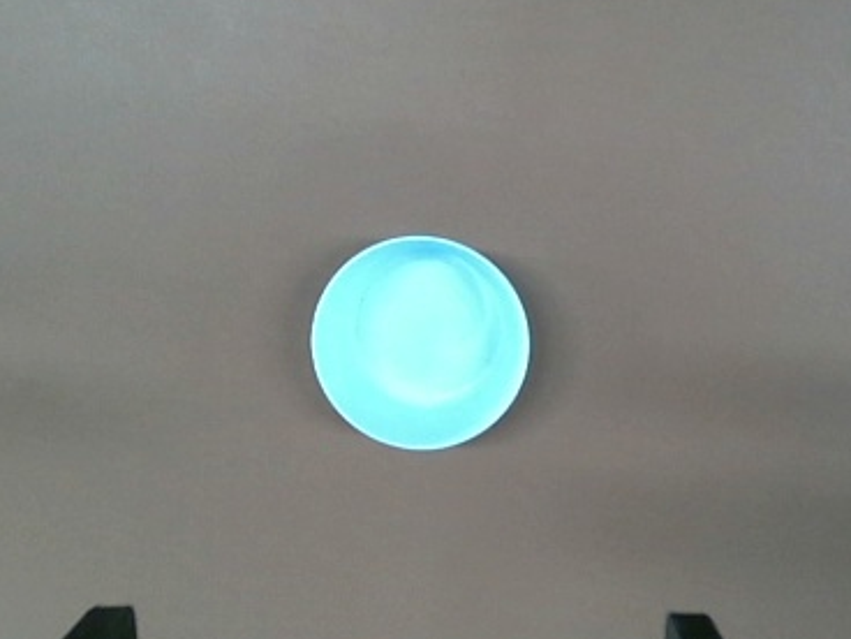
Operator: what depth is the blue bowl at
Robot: Around 52.9 cm.
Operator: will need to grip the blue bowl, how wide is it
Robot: Approximately 12.4 cm.
